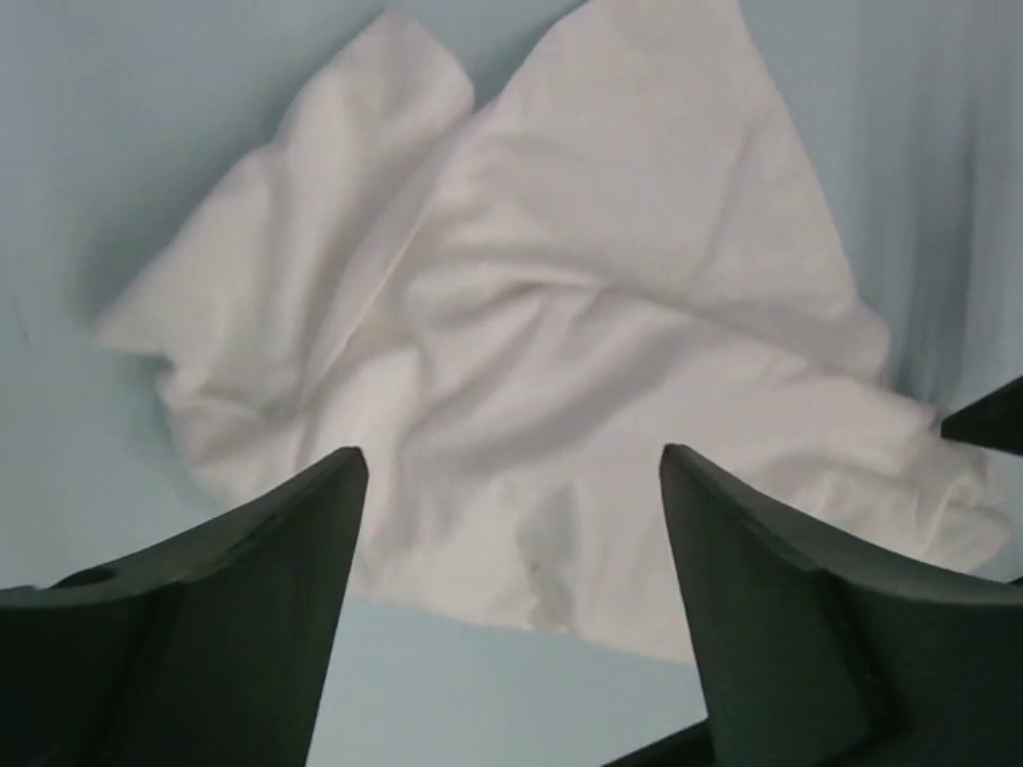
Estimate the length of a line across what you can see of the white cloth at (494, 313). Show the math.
Actual size ≈ 35.5 cm
Opposite edges: (350, 46), (680, 657)
Size in the image = √((680 − 350)² + (657 − 46)²) = 694 px
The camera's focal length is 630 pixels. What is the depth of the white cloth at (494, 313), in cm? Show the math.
Distance from the camera = focal length × actual size / size in the image = 630 × 35.5 / 694 = 32.2 cm
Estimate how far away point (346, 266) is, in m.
0.267
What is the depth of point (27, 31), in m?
0.229
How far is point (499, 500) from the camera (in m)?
0.302
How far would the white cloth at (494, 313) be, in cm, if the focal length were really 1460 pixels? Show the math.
Distance from the camera = focal length × actual size / size in the image = 1460 × 35.5 / 694 = 74.7 cm
